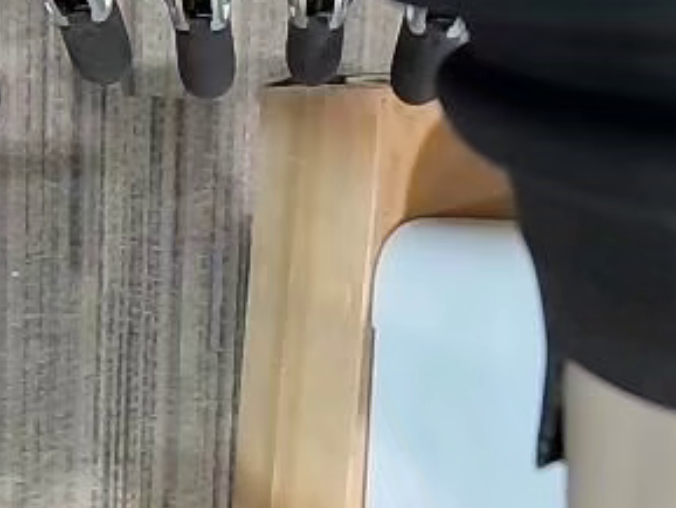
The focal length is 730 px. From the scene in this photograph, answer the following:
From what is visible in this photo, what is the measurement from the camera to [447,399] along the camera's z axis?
1.384ft

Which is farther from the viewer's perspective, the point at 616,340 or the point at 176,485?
the point at 176,485

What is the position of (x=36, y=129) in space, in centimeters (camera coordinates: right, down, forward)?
(-23.1, -9.5, 53.4)

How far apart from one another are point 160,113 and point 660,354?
55.0 centimetres

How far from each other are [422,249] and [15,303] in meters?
0.32

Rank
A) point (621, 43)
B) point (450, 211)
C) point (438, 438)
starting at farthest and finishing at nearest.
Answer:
point (450, 211)
point (438, 438)
point (621, 43)

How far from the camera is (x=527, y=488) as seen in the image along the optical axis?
371 millimetres

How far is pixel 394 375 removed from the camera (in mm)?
467

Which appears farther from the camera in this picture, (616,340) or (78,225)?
(78,225)

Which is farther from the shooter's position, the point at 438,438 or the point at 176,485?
the point at 176,485

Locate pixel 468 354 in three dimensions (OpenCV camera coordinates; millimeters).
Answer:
(69, 54, 410)

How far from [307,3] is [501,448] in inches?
11.38

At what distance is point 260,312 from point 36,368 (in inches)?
7.33

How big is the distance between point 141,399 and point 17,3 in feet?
1.08

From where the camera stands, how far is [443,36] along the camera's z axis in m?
0.15

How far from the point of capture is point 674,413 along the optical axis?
0.228ft

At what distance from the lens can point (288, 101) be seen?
579 millimetres

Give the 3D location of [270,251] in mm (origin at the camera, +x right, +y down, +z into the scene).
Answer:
(-57, -2, 603)

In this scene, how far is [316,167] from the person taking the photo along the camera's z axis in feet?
1.78

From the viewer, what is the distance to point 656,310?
66 mm

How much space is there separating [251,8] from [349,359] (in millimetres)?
303

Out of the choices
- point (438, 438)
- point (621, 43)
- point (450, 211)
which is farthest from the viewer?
point (450, 211)

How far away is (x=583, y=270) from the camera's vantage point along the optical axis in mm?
69
